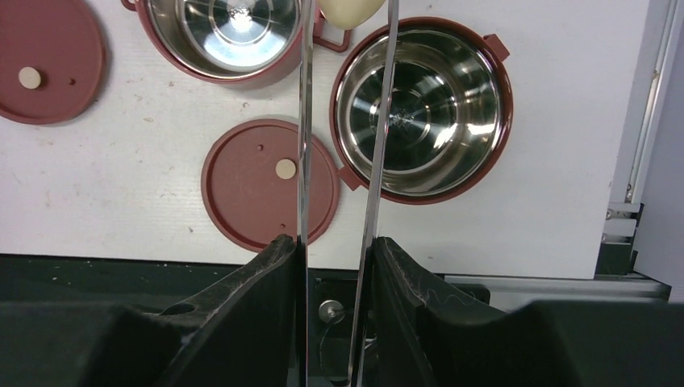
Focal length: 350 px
Need depth of the surface at (x=482, y=50) from the camera. Report lengths in mm.
Answer: 269 mm
Can you tell how far the surface at (x=596, y=47) is from the camera (mm)?
Answer: 353 mm
How far away from the viewer does the surface at (x=425, y=167) sit (mm)?
Answer: 355 mm
Please give distance of the surface at (x=425, y=167) from the surface at (x=322, y=228). Report lengths in mm.
Answer: 126 mm
